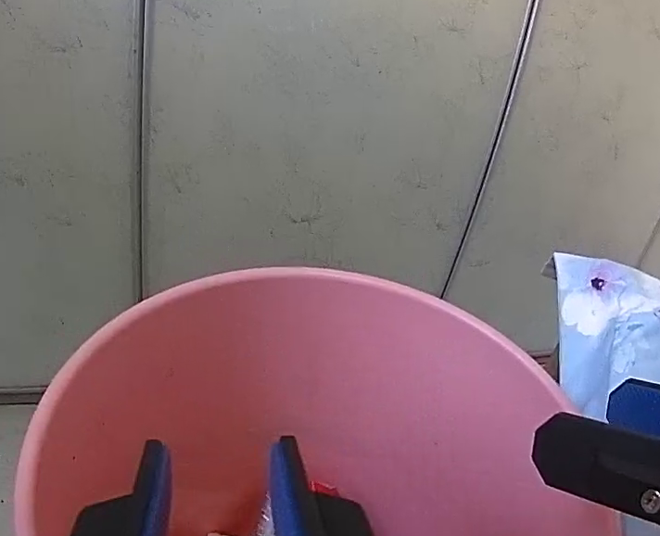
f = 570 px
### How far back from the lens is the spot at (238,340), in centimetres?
~26.9cm.

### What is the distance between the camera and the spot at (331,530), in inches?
~3.5in.

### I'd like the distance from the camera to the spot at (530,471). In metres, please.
~0.237m.

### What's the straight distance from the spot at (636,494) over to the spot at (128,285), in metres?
~0.591m.

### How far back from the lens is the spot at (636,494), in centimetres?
~9.9cm.

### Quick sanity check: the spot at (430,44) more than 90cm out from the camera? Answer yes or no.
No.

